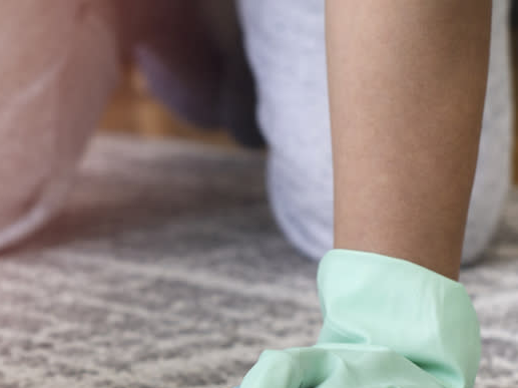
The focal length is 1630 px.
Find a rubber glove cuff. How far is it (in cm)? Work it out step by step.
Pixel: (401, 315)
Opposite edges: (319, 268), (479, 358)
Apparent size = sqrt((479 - 319)^2 + (358 - 268)^2) = 184 px
True size: about 11.5 cm
Distance from the camera = focal length * true size / apparent size = 1630 * 11.5 / 184 = 101.9 cm
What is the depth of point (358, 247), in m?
1.051
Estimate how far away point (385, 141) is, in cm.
104.7
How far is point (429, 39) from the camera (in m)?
1.026
